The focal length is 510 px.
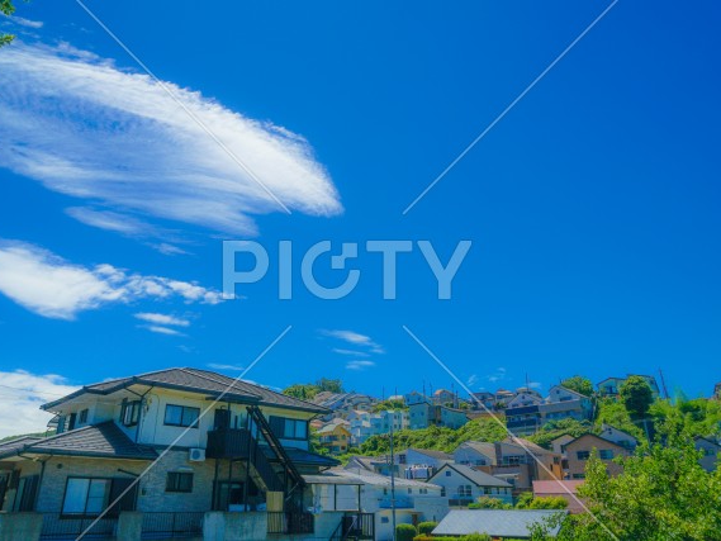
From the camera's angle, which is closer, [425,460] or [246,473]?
[246,473]

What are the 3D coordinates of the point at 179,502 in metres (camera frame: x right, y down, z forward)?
(-7.26, 9.29, 20.34)

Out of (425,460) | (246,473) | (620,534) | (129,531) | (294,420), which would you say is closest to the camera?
(620,534)

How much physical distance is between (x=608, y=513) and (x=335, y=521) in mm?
13868

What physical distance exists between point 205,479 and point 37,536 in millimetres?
6618

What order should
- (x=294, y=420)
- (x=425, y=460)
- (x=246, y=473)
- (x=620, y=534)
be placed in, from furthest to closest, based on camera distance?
(x=425, y=460) > (x=294, y=420) > (x=246, y=473) > (x=620, y=534)

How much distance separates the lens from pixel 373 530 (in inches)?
925

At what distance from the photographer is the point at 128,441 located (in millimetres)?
20439

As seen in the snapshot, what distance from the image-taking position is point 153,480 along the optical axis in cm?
1983

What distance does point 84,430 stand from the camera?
803 inches

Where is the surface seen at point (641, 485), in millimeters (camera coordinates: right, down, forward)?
(6257, 4809, 11605)

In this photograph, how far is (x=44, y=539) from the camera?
1686 centimetres

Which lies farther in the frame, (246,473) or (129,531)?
(246,473)

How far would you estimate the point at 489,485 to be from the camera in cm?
6295

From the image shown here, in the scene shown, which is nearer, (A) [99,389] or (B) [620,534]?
(B) [620,534]

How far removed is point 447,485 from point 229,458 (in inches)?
1882

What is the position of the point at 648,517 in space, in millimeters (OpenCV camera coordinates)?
(6289, 5420, 11410)

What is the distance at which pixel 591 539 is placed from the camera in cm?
1178

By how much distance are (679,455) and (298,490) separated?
15.4 m

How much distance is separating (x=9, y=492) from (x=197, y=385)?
28.1 ft

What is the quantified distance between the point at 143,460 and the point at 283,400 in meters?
9.12

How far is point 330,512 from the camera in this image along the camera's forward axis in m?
22.6

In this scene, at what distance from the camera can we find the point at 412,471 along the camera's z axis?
7145 cm
